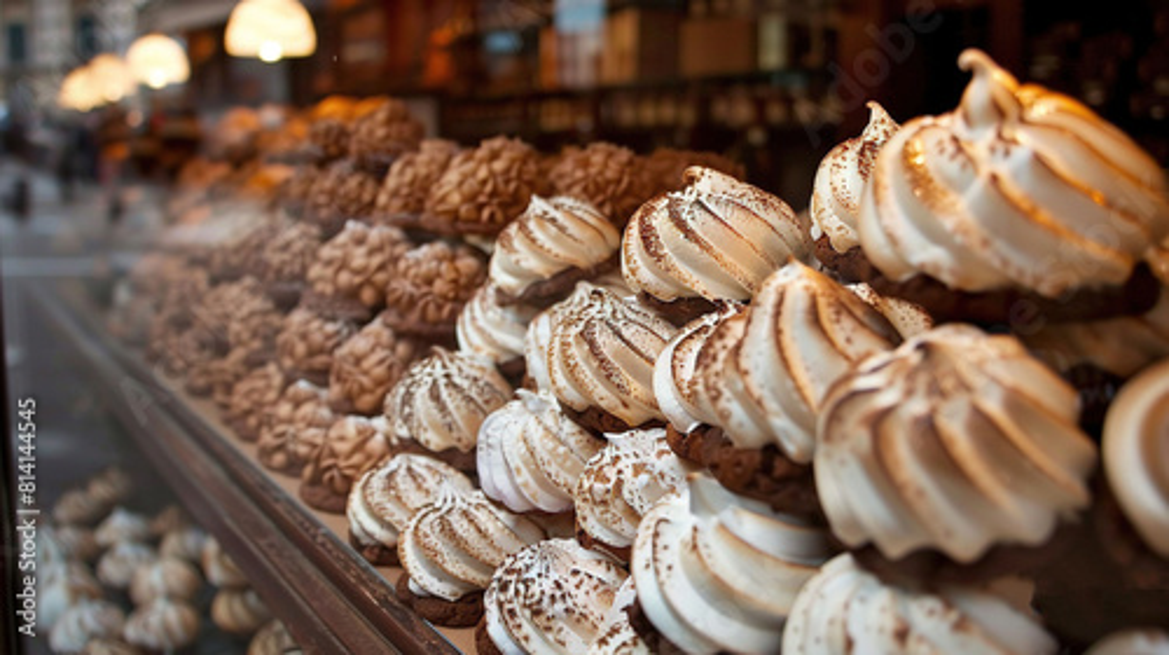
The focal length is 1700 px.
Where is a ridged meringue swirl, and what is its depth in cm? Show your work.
Pixel: (952, 447)
Endpoints: (817, 457), (1088, 438)
Apparent size = sqrt((1088 - 817)^2 + (457 - 438)^2) = 272 px
True size ≈ 7.8 cm
Depth = focal length * true size / apparent size = 1700 * 7.8 / 272 = 48.8 cm
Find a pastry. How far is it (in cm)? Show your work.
Pixel: (709, 244)
Endpoints: (623, 267), (803, 218)
Apparent size = sqrt((803 - 623)^2 + (267 - 218)^2) = 187 px
True size ≈ 7.5 cm
Depth = focal length * true size / apparent size = 1700 * 7.5 / 187 = 68.2 cm
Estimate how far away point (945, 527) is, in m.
0.491
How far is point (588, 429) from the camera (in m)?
0.750
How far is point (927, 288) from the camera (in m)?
0.525
